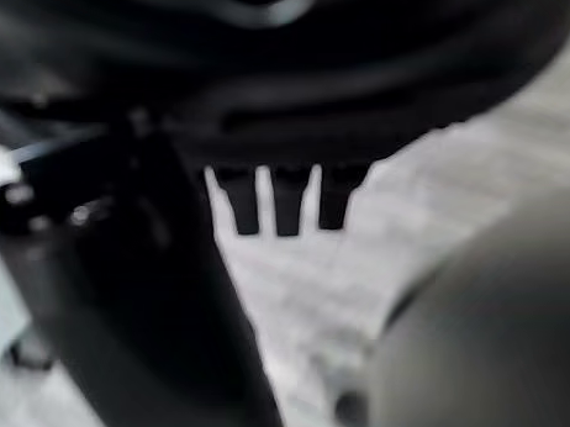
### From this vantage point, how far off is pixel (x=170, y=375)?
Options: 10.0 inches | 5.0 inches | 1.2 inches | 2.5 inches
2.5 inches

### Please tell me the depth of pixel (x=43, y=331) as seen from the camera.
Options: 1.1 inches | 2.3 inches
2.3 inches

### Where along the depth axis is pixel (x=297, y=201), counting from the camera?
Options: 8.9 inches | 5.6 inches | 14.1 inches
5.6 inches

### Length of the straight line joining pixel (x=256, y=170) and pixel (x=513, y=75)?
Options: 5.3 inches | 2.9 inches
2.9 inches

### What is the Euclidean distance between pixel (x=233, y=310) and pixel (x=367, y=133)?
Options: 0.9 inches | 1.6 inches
1.6 inches

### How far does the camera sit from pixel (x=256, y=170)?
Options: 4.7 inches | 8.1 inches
4.7 inches

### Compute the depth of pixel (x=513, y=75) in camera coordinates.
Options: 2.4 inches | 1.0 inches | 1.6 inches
2.4 inches

